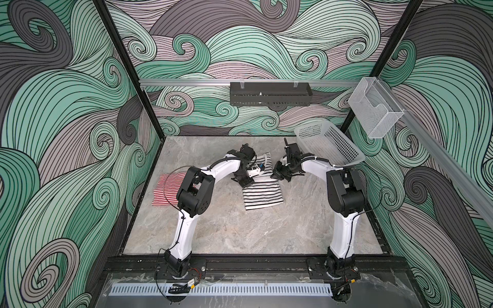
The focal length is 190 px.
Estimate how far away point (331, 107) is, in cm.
111.5
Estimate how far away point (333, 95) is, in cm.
105.1
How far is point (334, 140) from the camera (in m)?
1.156
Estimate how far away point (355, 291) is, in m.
0.705
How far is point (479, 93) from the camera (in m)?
0.535
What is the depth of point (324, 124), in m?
1.179
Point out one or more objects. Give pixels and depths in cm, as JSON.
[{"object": "white slotted cable duct", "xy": [154, 290], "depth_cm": 70.8}]
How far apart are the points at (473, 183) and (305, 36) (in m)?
0.771
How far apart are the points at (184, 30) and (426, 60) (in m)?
0.955
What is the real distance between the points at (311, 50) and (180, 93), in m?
0.702
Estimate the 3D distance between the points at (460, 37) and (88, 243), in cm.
142.3
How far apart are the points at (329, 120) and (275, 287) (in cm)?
96.4
